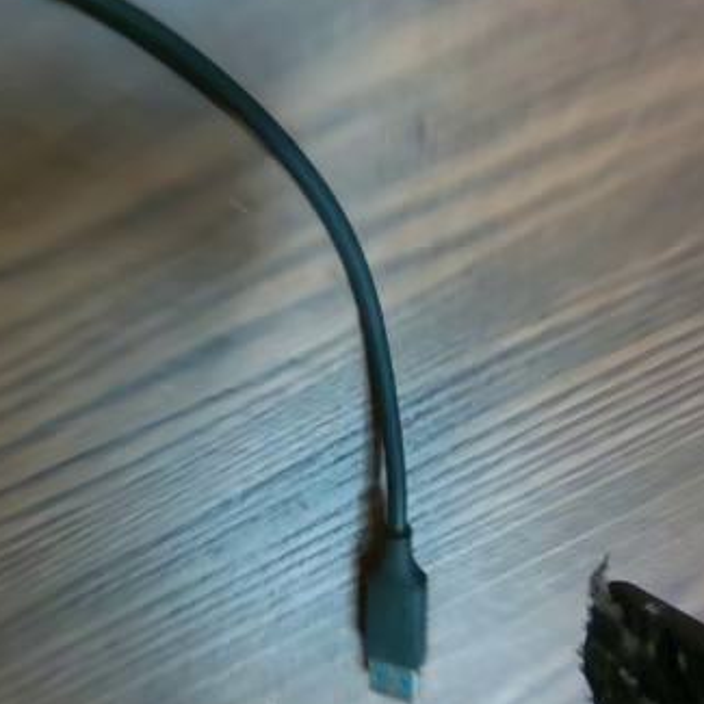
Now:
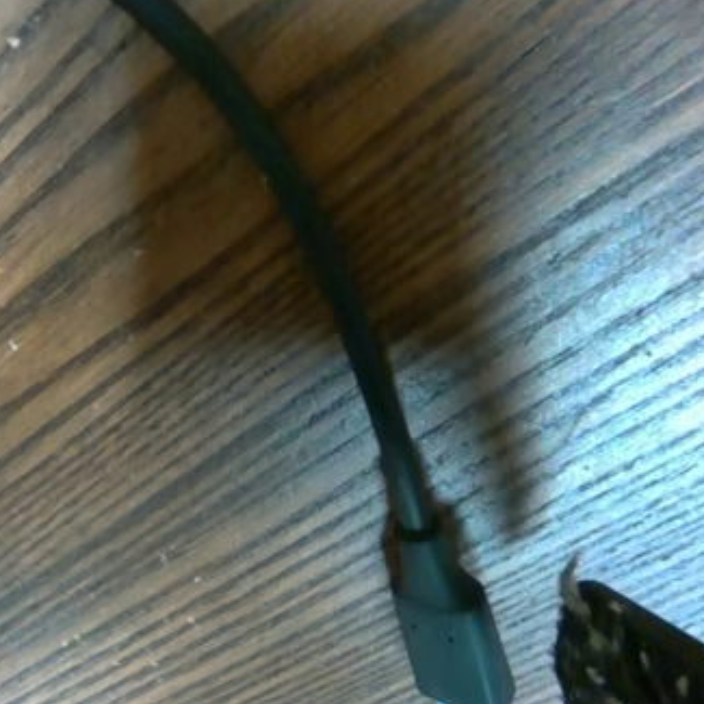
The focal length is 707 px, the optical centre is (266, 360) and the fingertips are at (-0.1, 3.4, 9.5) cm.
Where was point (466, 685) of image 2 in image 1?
[404, 645]
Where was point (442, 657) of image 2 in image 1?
[395, 625]
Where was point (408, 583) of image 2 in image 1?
[388, 568]
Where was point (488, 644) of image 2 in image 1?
[425, 613]
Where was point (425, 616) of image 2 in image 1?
[395, 593]
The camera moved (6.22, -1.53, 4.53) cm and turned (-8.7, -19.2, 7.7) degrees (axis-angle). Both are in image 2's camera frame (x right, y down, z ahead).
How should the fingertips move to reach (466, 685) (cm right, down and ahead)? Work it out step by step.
Match in image 1: (404, 645)
Lens distortion: small
Corrected for the turn = (404, 645) rotated by (8.7, 19.2, -7.7) degrees = (699, 517)
Parallax in x = 699 - 466 = 233 px
Pixels from centre = 699 - 266 = 433 px
Depth = (focal length * move right - pixels from centre * move ahead) / parallax = (707 * 6.22 - 433 * 4.53) / 233 = (4397.54 - 1961.49) / 233 = 2436.05 / 233 = 10.5 cm
Right of the camera = (x - centre x) * depth / focal length = (466 - 266) * 10.5 / 707 = 3.0 cm
Down from the camera = (y - centre y) * depth / focal length = (685 - 360) * 10.5 / 707 = 4.8 cm
Offset = (right, down, depth) - fingertips = (3.0, 4.8, 10.5) - (-0.1, 3.4, 9.5) = (3.1, 1.4, 1.0) cm
Between the fingers? maybe
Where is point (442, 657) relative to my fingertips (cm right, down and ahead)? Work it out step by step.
Match in image 1: (395, 625)
Lens distortion: small
Corrected for the turn = (395, 625) rotated by (8.7, 19.2, -7.7) degrees = (686, 497)
Parallax in x = 686 - 442 = 244 px
Pixels from centre = 686 - 266 = 420 px
Depth = (focal length * move right - pixels from centre * move ahead) / parallax = (707 * 6.22 - 420 * 4.53) / 244 = (4397.54 - 1902.6) / 244 = 2494.94 / 244 = 10.2 cm
Right of the camera = (x - centre x) * depth / focal length = (442 - 266) * 10.2 / 707 = 2.5 cm
Down from the camera = (y - centre y) * depth / focal length = (657 - 360) * 10.2 / 707 = 4.3 cm
Offset = (right, down, depth) - fingertips = (2.5, 4.3, 10.2) - (-0.1, 3.4, 9.5) = (2.6, 0.9, 0.7) cm
Between the fingers? maybe
